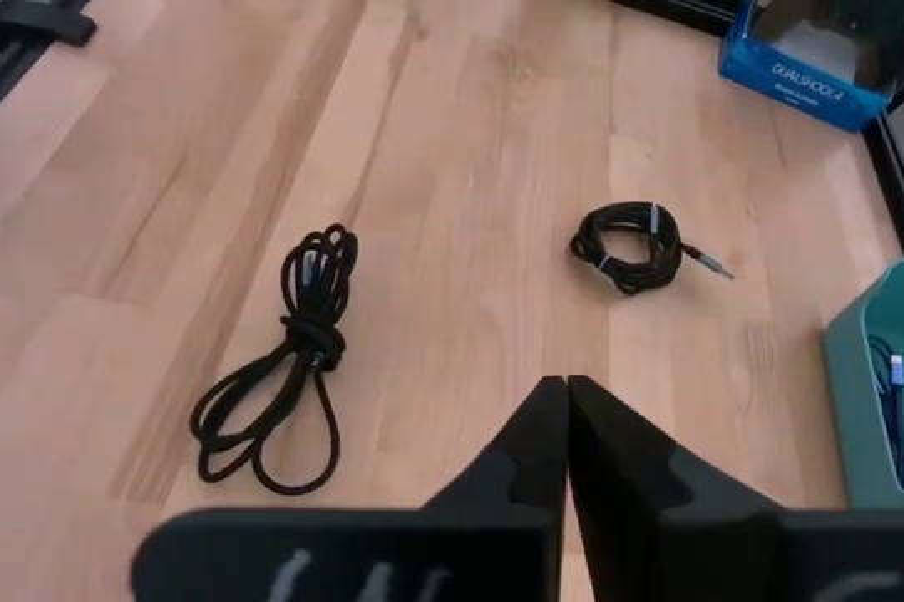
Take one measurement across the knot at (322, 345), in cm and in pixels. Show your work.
Actual size: about 3.3 cm
Edge pixels: (296, 315), (337, 362)
Apparent size = sqrt((337 - 296)^2 + (362 - 315)^2) = 62 px
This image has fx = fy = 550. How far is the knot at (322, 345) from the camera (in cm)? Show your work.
Depth = focal length * actual size / apparent size = 550 * 3.3 / 62 = 29.3 cm
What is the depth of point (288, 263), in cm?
31.1
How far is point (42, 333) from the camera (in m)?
0.284
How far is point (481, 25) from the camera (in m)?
0.501
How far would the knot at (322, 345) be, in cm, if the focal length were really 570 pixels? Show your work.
Depth = focal length * actual size / apparent size = 570 * 3.3 / 62 = 30.3 cm
